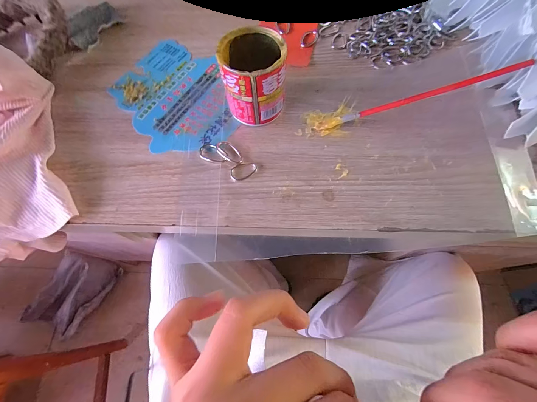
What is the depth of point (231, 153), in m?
0.264
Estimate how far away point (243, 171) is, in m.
0.261
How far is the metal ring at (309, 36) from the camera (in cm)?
33.0
